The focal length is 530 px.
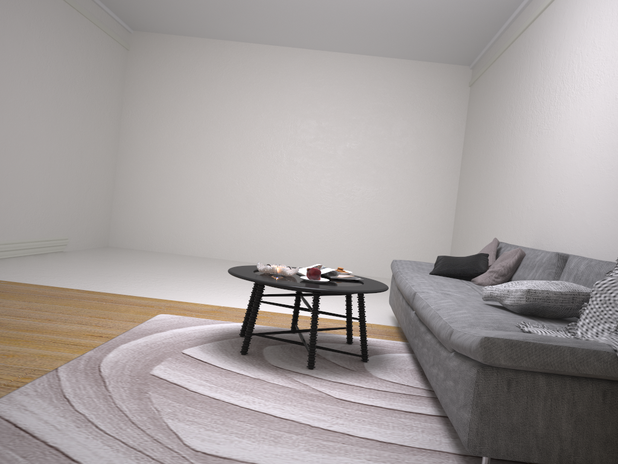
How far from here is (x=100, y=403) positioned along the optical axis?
202cm

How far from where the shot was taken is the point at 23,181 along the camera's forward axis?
225 inches

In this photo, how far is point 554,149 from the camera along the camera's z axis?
4.30m

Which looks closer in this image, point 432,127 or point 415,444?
point 415,444

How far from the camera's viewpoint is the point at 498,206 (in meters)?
5.70

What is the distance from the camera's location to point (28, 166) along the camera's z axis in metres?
5.78

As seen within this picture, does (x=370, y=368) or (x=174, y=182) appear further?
(x=174, y=182)

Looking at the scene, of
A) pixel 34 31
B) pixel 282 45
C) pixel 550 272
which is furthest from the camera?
pixel 282 45

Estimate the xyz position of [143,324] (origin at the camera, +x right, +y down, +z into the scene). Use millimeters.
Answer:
(-1159, 573, 3325)

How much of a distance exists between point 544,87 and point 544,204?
43.2 inches

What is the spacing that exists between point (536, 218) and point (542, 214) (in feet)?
0.47

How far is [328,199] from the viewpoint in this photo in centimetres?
791

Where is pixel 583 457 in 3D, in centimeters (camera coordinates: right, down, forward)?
(80, 71, 169)

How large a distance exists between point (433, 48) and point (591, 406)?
20.7 ft

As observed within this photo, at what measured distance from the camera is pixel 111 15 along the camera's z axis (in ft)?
23.6

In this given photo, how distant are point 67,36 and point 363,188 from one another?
13.9 feet

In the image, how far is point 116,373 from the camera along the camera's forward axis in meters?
2.38

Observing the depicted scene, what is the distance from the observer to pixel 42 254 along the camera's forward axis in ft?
20.4

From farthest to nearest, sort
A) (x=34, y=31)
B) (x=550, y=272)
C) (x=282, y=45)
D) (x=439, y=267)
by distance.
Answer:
(x=282, y=45) → (x=34, y=31) → (x=439, y=267) → (x=550, y=272)

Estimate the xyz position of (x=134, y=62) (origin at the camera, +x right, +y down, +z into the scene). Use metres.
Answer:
(-2.90, -2.52, 7.92)

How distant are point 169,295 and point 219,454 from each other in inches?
118

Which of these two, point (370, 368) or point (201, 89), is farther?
point (201, 89)

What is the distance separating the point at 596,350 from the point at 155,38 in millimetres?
7818
